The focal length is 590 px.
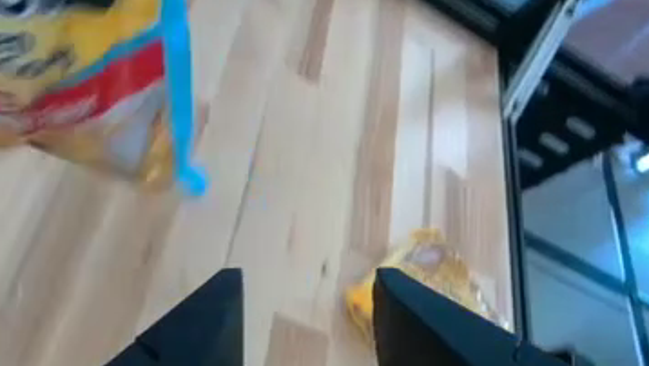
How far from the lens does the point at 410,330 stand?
0.285 feet

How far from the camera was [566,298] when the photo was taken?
191.3 centimetres

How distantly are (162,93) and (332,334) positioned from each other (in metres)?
0.274

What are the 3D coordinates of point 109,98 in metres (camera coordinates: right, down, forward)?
(-0.074, -0.029, 0.195)

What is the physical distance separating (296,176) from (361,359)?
15.2 centimetres

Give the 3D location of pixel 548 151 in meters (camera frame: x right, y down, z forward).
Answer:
(0.330, -0.047, 0.923)

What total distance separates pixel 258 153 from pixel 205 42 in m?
0.110

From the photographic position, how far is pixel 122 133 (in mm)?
206

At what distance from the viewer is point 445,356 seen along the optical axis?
0.076m

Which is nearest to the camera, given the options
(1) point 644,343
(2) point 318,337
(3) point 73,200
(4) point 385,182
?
(3) point 73,200

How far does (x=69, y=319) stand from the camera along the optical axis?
32.2cm

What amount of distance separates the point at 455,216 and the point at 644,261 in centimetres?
207.2

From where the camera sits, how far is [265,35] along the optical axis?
54.3cm

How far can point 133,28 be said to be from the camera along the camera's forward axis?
183 millimetres

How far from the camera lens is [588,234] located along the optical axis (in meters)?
2.197

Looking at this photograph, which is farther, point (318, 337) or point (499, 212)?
point (499, 212)

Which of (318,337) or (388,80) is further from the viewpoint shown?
(388,80)

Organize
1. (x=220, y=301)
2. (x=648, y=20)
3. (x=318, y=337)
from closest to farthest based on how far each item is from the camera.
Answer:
(x=220, y=301) < (x=318, y=337) < (x=648, y=20)

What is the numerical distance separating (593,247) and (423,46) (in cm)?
173.7

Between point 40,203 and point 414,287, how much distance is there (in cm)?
31.0

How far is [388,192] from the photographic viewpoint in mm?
537

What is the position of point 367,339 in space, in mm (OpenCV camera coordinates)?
(30, 117, 443)

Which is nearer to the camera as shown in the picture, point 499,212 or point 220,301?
point 220,301
